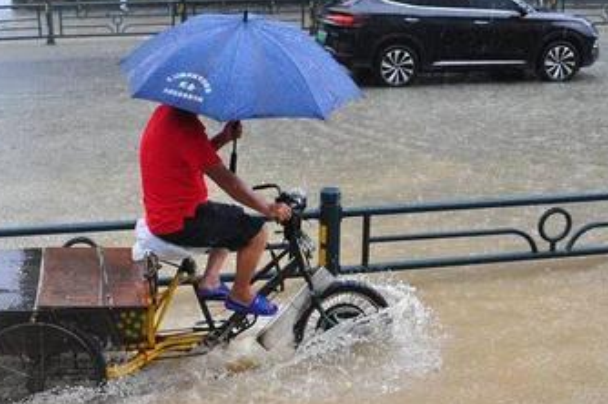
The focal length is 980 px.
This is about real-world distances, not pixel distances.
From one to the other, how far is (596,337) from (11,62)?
44.7 ft

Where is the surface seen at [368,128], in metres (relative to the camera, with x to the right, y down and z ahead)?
(0.77, -0.89, 11.87)

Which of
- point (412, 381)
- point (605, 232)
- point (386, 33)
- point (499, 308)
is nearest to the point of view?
point (412, 381)

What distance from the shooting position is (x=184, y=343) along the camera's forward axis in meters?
5.22

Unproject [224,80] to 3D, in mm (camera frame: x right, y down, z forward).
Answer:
(-381, -580, 4673)

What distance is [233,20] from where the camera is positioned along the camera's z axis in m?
5.04

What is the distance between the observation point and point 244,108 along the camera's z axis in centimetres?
462

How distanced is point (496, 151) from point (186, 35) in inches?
250

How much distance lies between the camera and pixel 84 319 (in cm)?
472

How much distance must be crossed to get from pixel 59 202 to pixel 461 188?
3706mm

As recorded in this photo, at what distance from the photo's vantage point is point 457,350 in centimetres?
583

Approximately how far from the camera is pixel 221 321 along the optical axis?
5480 millimetres

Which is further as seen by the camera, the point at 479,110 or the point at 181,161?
the point at 479,110

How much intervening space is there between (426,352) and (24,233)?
2.62m

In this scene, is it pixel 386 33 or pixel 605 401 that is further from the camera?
pixel 386 33

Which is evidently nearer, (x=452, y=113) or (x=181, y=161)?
(x=181, y=161)

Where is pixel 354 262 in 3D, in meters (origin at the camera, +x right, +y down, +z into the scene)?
(0.38, 0.46, 7.44)

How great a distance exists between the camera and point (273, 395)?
519cm

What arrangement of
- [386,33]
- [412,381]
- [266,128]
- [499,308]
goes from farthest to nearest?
1. [386,33]
2. [266,128]
3. [499,308]
4. [412,381]

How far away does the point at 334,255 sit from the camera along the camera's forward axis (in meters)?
6.46

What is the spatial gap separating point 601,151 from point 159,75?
23.8 ft

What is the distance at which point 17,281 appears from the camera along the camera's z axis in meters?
4.91

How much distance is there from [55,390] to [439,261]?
10.1ft
